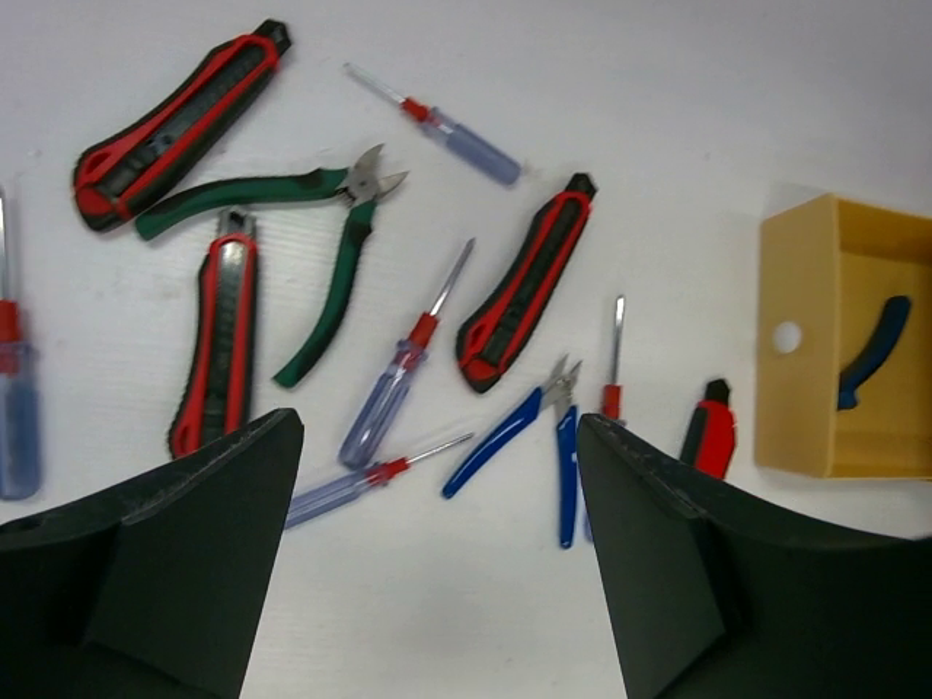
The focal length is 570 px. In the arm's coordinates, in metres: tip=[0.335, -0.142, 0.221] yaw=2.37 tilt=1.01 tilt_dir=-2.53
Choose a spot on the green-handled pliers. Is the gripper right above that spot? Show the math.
Green-handled pliers: at (357, 182)
Going straight down, the gripper lands at: (359, 417)
Gap right in the picture ≈ -0.005 m
Gap up in the picture ≈ 0.139 m
Picture right, in the arm's axes = (cos(yaw), sin(yaw)) = (cos(2.37), sin(2.37)) = (-0.717, 0.697)
Picture up, in the arm's axes = (-sin(yaw), cos(yaw)) = (-0.697, -0.717)
Move = gap right × picture right + gap up × picture up = -0.005 × (-0.717, 0.697) + 0.139 × (-0.697, -0.717) = (-0.093, -0.103) m
Goal = tip + move = (0.335, -0.142) + (-0.093, -0.103) = (0.242, -0.245) m
Distance to move = √((-0.093)² + (-0.103)²) = 0.139 m
Lined up (within 0.02 m)? 0.139 ≥ 0.02, so no
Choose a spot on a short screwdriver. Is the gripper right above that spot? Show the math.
Short screwdriver: at (376, 415)
Going straight down, the gripper lands at: (359, 417)
Gap right in the picture ≈ 0.010 m
Gap up in the picture ≈ 0.001 m
Picture right, in the arm's axes = (cos(yaw), sin(yaw)) = (cos(2.37), sin(2.37)) = (-0.717, 0.697)
Picture up, in the arm's axes = (-sin(yaw), cos(yaw)) = (-0.697, -0.717)
Move = gap right × picture right + gap up × picture up = 0.010 × (-0.717, 0.697) + 0.001 × (-0.697, -0.717) = (-0.008, 0.006) m
Goal = tip + move = (0.335, -0.142) + (-0.008, 0.006) = (0.327, -0.136) m
Distance to move = √((-0.008)² + 0.006²) = 0.010 m
Lined up (within 0.02 m)? 0.010 < 0.02, so yes
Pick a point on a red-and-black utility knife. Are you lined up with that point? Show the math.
Red-and-black utility knife: at (124, 174)
Going straight down, the gripper lands at: (359, 417)
Gap right in the picture ≈ -0.129 m
Gap up in the picture ≈ 0.130 m
Picture right, in the arm's axes = (cos(yaw), sin(yaw)) = (cos(2.37), sin(2.37)) = (-0.717, 0.697)
Picture up, in the arm's axes = (-sin(yaw), cos(yaw)) = (-0.697, -0.717)
Move = gap right × picture right + gap up × picture up = -0.129 × (-0.717, 0.697) + 0.130 × (-0.697, -0.717) = (0.002, -0.183) m
Goal = tip + move = (0.335, -0.142) + (0.002, -0.183) = (0.337, -0.325) m
Distance to move = √(0.002² + (-0.183)²) = 0.183 m
Lined up (within 0.02 m)? 0.183 ≥ 0.02, so no
